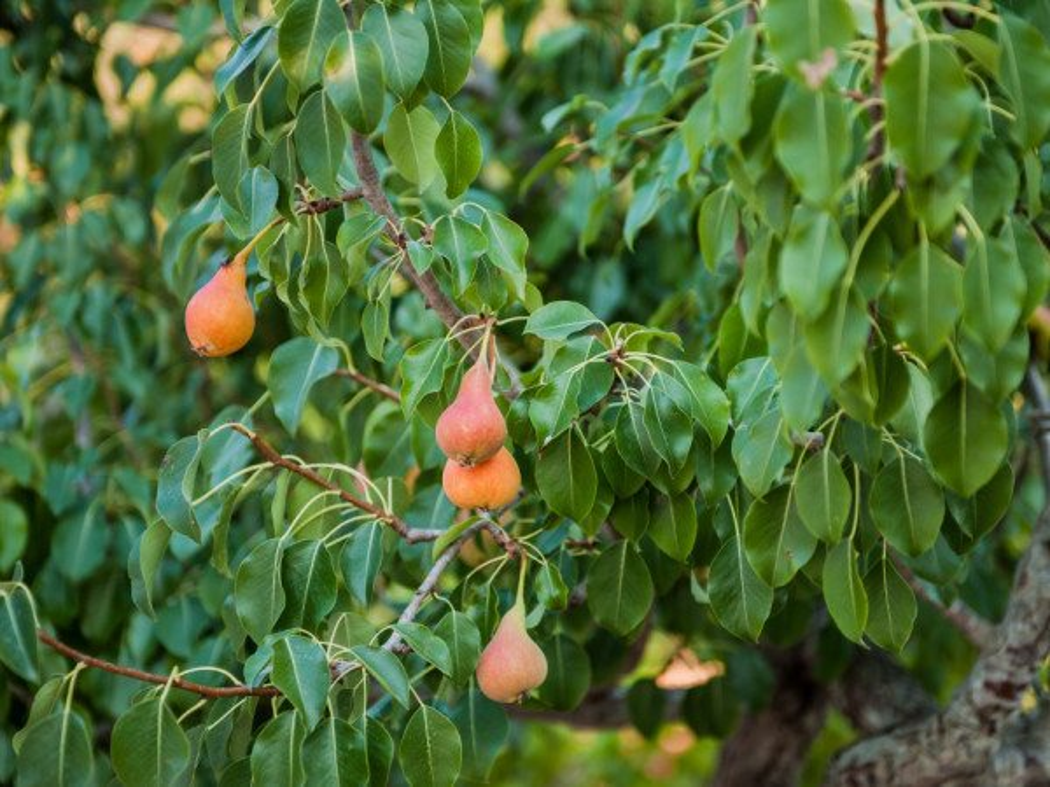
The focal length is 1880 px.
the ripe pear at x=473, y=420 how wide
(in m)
0.05

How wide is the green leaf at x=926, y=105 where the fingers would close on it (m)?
0.05

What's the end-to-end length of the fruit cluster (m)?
0.10

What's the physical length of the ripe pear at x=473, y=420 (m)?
0.07

